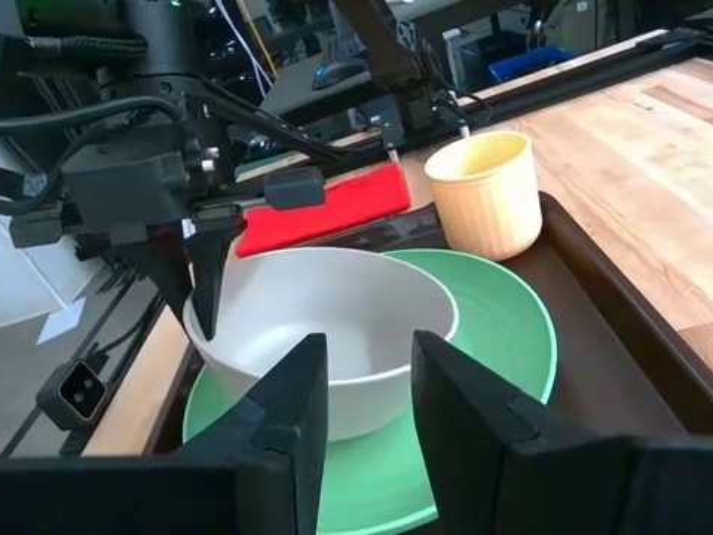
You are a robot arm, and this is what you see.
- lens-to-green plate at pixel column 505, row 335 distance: 0.328 m
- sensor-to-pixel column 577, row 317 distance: 0.345 m
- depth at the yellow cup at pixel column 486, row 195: 0.387 m
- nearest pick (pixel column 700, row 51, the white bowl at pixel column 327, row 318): The white bowl at pixel column 327, row 318
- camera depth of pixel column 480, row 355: 0.335 m
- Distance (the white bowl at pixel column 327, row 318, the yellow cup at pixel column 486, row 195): 0.159 m
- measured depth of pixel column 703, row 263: 0.353 m
